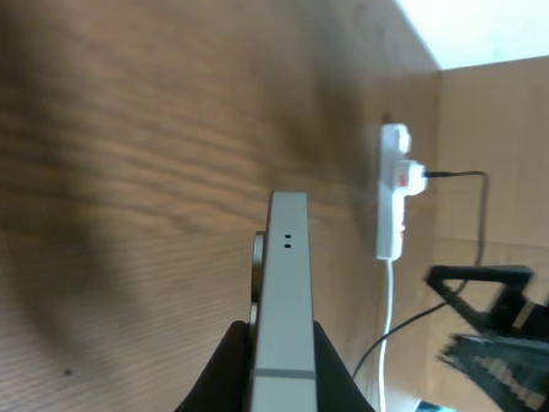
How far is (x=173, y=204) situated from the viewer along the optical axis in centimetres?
26.1

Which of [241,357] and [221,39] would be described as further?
[221,39]

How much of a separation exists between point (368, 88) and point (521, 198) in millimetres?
543

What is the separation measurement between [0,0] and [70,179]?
84mm

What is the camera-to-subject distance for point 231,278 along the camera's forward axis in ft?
1.039

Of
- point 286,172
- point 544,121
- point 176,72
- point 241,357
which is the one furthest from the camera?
point 544,121

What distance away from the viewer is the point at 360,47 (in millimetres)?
524

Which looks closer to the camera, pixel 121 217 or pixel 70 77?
pixel 70 77

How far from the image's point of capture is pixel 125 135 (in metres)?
0.229

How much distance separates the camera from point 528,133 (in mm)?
861

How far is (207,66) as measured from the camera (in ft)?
0.928

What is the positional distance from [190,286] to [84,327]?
7.8 centimetres

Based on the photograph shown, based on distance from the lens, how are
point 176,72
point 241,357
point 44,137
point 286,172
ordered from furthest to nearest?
1. point 286,172
2. point 176,72
3. point 44,137
4. point 241,357

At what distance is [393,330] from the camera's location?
0.704m

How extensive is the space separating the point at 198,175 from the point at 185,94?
5.5 centimetres

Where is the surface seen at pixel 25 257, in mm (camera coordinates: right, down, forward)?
(-117, 24, 186)

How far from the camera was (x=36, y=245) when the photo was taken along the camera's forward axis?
19.0cm

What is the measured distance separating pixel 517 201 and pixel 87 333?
92.5 centimetres

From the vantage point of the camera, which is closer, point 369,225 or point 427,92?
point 369,225

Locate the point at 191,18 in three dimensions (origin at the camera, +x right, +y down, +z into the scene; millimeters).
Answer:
(-57, -127, 269)

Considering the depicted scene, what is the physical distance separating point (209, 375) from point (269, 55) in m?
0.324

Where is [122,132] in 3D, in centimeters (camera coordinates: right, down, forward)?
(-8.7, -4.2, 22.8)

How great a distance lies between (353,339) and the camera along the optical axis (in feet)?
1.795
